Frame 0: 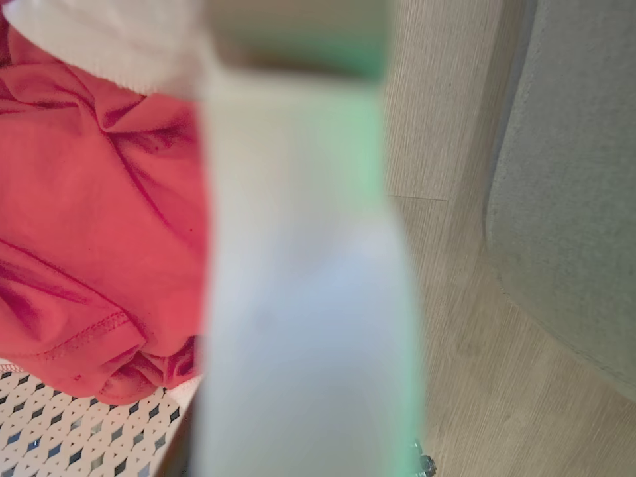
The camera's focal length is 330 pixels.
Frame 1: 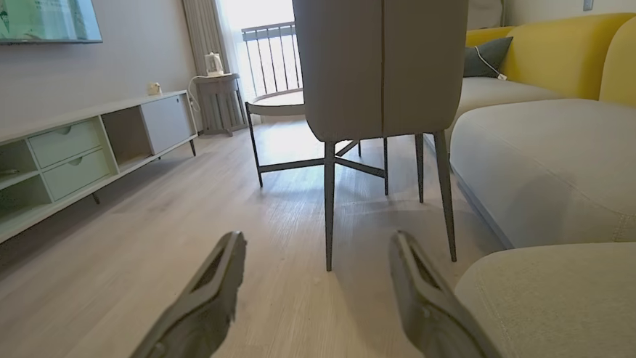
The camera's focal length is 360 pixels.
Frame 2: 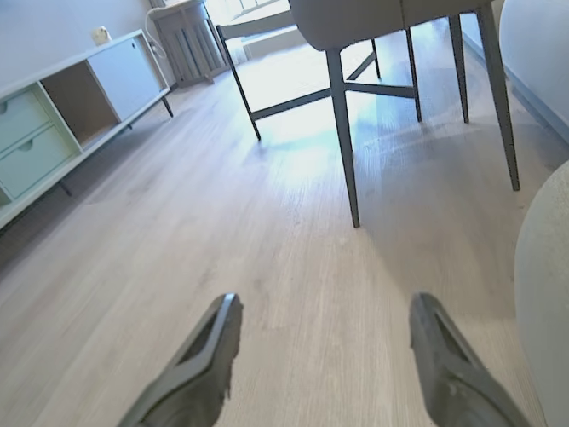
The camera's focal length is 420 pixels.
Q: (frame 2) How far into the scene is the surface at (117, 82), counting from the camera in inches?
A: 92.7 in
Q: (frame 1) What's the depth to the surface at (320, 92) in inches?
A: 37.3 in
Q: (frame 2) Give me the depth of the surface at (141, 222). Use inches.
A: 62.3 in
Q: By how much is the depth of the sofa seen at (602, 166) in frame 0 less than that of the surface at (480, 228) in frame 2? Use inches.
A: 27.6 in
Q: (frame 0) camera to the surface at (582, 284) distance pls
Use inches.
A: 7.5 in
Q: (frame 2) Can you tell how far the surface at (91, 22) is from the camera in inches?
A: 115.3 in
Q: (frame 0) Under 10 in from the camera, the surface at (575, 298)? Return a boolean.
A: true
